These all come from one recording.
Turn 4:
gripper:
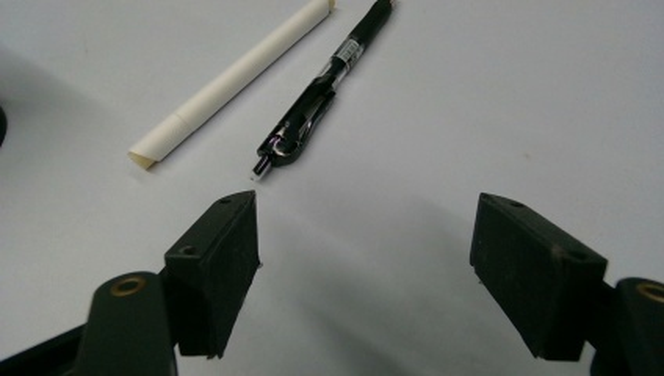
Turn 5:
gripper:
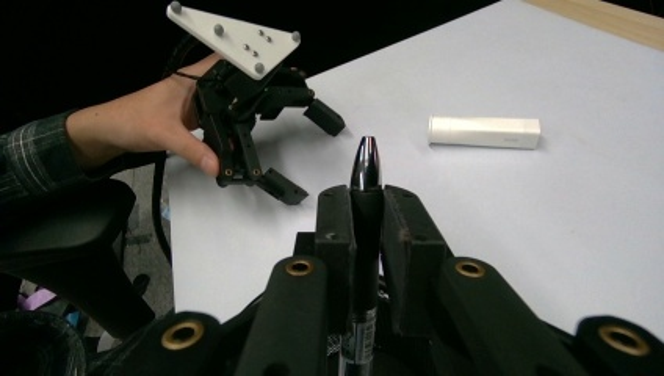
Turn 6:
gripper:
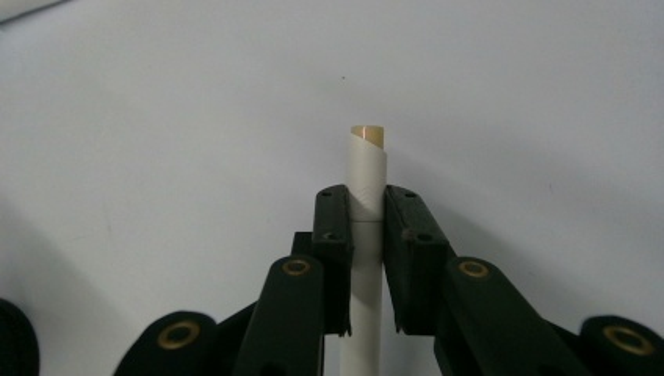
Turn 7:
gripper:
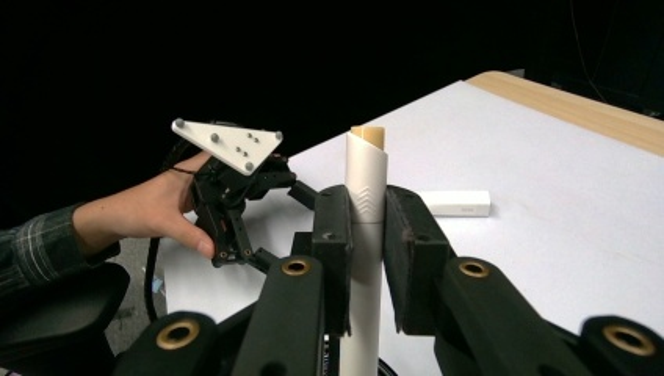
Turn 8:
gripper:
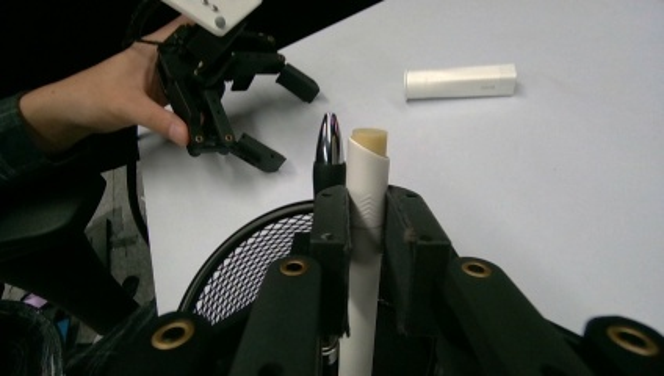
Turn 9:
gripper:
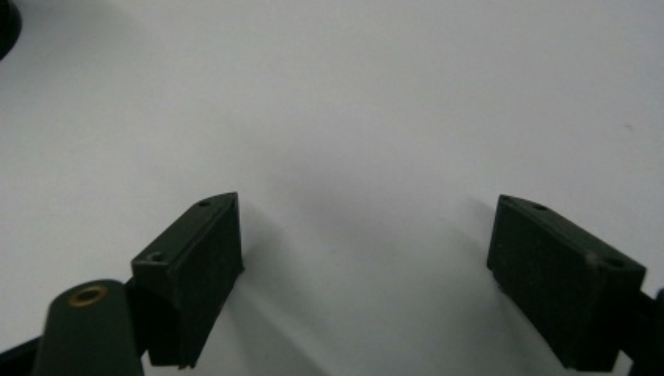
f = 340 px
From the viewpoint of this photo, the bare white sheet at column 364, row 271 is 10 cm away.
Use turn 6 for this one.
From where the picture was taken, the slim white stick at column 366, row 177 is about 10 cm away.
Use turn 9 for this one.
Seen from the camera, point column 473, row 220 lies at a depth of 11 cm.
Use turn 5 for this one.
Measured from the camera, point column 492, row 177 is 27 cm away.
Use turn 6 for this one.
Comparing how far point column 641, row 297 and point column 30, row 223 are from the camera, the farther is point column 30, row 223.
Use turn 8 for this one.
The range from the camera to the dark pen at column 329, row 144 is 10 cm.
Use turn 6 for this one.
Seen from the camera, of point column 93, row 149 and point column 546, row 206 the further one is point column 93, row 149.
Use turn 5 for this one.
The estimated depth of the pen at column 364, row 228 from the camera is 10 cm.
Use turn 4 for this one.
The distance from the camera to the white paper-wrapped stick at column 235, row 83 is 17 cm.
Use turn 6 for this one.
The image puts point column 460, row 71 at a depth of 17 cm.
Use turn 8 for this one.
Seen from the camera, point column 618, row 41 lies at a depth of 29 cm.
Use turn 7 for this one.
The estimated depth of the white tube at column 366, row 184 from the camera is 10 cm.
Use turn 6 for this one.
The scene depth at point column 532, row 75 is 16 cm.
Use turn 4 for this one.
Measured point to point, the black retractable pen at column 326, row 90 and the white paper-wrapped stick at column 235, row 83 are 5 cm apart.
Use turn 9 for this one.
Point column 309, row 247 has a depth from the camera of 10 cm.
